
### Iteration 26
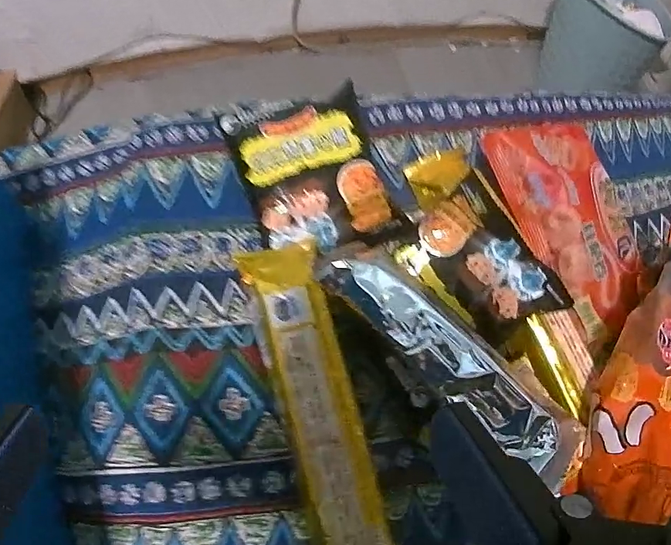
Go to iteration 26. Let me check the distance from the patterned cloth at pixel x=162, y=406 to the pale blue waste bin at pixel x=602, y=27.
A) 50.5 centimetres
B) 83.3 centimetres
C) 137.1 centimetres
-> B)
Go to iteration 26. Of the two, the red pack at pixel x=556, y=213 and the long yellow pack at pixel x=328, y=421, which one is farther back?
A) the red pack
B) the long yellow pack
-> A)

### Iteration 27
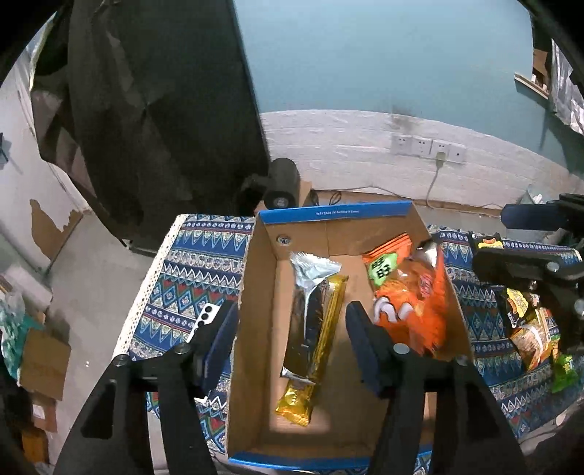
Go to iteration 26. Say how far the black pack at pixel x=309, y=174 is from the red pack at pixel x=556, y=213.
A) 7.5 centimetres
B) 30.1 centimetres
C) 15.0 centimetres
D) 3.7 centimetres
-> C)
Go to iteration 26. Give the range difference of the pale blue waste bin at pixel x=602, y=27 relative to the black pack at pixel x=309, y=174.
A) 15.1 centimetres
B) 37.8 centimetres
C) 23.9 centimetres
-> B)
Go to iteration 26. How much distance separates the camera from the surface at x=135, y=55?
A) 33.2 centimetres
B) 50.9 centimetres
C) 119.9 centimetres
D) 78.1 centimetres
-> D)
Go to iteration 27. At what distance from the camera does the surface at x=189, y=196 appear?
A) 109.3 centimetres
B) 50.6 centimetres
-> B)
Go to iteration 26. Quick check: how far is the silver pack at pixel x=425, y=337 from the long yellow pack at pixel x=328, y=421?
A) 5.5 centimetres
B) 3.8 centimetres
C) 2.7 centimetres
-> A)
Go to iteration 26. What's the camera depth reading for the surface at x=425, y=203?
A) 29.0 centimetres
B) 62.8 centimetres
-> A)
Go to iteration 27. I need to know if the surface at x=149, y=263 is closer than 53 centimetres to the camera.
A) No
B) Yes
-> A)
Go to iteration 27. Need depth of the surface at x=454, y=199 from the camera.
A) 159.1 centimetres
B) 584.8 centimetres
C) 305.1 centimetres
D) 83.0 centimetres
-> D)
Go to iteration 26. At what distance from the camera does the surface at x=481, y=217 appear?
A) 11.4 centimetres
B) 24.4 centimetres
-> B)
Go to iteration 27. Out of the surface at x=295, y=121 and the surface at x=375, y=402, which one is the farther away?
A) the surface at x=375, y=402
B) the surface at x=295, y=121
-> B)
